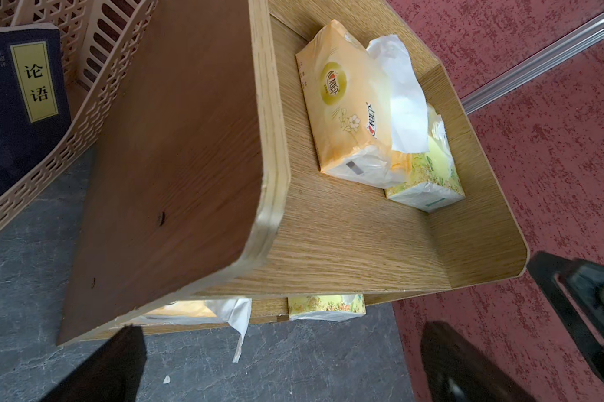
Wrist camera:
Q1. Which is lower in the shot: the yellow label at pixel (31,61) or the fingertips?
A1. the fingertips

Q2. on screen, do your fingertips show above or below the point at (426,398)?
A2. above

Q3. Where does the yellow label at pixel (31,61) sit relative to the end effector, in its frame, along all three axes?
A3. 260 mm left, then 48 mm up, then 255 mm forward

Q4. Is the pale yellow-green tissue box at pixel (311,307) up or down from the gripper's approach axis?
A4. down

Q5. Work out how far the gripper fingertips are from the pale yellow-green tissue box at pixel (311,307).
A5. 241 mm

